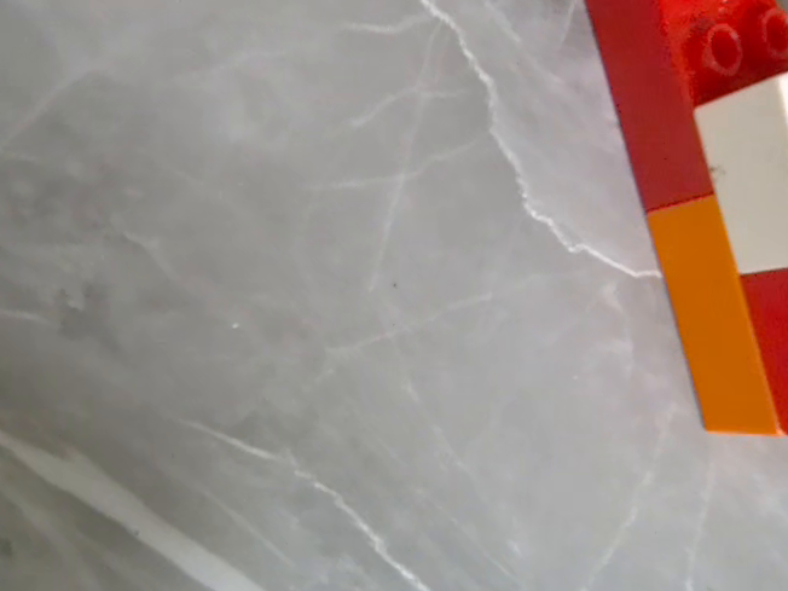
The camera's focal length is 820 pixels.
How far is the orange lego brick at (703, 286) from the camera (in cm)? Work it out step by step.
Real span ≈ 4.7 cm
Endpoints: (681, 203), (744, 433)
Span in pixels = √((744 - 681)² + (433 - 203)²) = 238 px
Depth = focal length · real span / span in pixels = 820 · 4.7 / 238 = 16.2 cm
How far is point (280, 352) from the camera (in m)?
0.14
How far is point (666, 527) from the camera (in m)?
0.18
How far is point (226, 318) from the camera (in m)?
0.14
